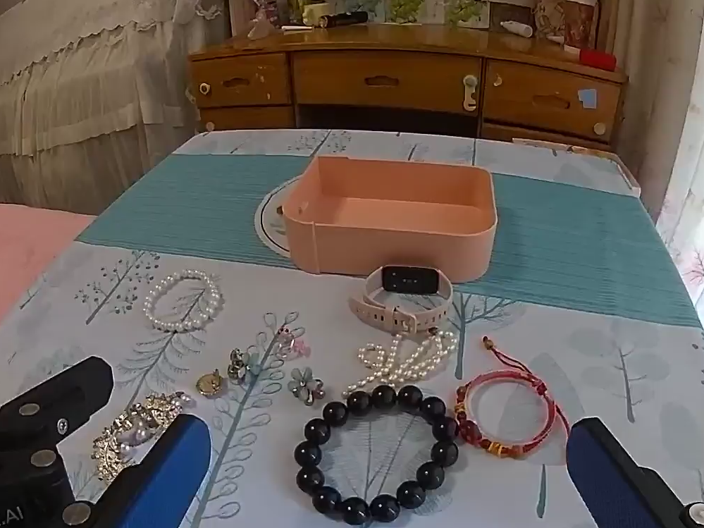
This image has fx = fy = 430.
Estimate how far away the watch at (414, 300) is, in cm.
33.4
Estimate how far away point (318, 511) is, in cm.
20.3
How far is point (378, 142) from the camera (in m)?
0.567
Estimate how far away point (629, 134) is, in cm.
89.5
